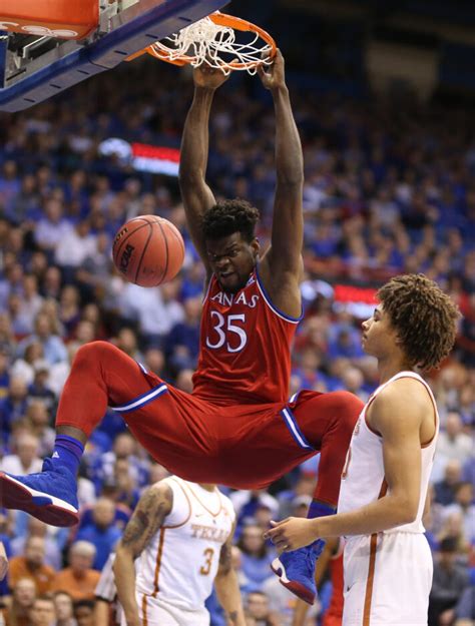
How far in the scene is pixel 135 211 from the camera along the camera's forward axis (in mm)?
14195

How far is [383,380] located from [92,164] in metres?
11.4

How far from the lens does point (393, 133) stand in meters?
22.7

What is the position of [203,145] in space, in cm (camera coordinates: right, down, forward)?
(-18, -92, 585)

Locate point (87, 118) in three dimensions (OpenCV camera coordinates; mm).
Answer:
(-2379, -3088, 16922)

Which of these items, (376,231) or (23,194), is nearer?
(23,194)

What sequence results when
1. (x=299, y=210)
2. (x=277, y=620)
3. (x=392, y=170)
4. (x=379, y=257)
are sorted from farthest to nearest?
(x=392, y=170)
(x=379, y=257)
(x=277, y=620)
(x=299, y=210)

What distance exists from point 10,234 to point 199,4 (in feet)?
28.1

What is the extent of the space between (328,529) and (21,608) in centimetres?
423

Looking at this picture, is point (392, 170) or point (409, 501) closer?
point (409, 501)

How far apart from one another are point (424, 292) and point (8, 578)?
4998 millimetres

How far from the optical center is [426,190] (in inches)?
805

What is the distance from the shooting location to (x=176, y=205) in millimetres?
15578

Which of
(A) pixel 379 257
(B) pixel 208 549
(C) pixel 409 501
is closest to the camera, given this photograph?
(C) pixel 409 501

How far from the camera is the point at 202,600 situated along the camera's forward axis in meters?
6.69

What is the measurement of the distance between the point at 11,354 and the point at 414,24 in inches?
711

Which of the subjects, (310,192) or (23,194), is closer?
(23,194)

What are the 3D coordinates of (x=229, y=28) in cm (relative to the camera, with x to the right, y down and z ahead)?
(-4, -144, 541)

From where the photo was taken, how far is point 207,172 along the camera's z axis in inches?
669

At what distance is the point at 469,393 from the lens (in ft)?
46.6

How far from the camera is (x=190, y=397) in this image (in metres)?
5.07

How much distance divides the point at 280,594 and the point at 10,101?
5198mm

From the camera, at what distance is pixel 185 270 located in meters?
13.8
